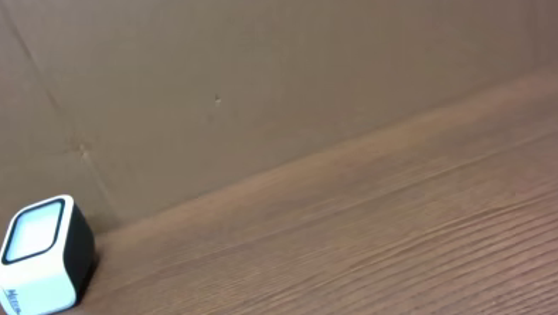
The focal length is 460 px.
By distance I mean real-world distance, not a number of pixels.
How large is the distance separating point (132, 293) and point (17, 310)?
13.6cm

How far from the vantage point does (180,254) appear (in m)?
0.512

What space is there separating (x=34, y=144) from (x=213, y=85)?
25.0 cm

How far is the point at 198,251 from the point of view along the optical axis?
506 millimetres

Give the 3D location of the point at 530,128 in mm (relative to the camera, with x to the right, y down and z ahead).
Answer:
(269, -30, 519)

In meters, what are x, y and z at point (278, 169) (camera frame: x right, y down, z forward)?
(-0.002, 0.017, 0.633)

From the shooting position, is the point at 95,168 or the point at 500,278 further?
the point at 95,168

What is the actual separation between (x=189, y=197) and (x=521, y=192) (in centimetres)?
40.8

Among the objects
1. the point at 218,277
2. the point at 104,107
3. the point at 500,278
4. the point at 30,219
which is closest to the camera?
the point at 500,278

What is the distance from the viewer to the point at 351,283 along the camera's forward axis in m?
0.383

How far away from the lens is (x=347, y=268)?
0.401 m

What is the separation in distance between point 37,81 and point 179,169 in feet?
0.698

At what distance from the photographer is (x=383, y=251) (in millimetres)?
407

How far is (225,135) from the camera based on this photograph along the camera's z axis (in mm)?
623

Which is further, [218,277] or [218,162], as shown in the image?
[218,162]

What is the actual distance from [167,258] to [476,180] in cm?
33.5

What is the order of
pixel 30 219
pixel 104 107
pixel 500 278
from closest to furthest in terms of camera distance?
pixel 500 278 < pixel 30 219 < pixel 104 107

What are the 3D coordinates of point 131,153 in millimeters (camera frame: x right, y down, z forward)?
(-201, -5, 610)

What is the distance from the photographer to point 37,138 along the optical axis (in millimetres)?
583

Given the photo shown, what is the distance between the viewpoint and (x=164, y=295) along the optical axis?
0.450 meters

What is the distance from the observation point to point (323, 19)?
1.951 ft

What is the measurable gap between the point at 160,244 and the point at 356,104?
31.8 centimetres
